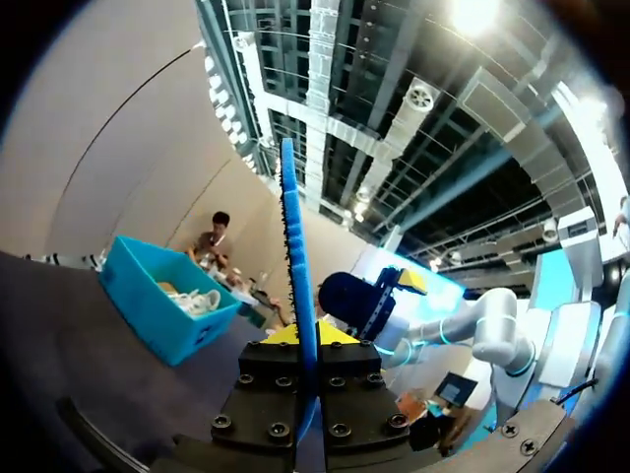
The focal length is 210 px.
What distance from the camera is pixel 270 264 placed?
2514 mm

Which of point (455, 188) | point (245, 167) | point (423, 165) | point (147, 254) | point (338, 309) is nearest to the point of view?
point (338, 309)

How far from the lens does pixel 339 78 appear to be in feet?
10.771

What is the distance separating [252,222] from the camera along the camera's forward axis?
273.9 cm

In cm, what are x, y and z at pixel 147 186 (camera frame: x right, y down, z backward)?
(-149.0, -48.9, -138.2)

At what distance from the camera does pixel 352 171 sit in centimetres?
573.0

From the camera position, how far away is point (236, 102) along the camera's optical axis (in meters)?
4.846

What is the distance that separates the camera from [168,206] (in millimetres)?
1776

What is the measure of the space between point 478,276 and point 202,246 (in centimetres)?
715.1

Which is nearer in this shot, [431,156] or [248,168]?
[248,168]

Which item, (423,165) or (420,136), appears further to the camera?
(423,165)

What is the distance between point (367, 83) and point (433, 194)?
3.185 metres

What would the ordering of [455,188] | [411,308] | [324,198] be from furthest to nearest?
[324,198], [455,188], [411,308]

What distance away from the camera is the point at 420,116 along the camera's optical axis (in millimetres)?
2760

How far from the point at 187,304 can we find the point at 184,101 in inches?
66.22

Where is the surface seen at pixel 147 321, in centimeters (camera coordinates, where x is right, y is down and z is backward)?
(-34.7, 16.8, -30.8)

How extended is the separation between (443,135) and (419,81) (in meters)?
1.503

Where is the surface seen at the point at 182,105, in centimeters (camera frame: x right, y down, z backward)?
(-108.6, -112.5, -120.3)

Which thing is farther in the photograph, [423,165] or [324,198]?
[324,198]

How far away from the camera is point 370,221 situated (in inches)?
282.14

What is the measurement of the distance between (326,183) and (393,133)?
12.206 feet

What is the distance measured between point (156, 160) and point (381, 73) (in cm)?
396.2

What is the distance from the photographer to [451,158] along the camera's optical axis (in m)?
3.534
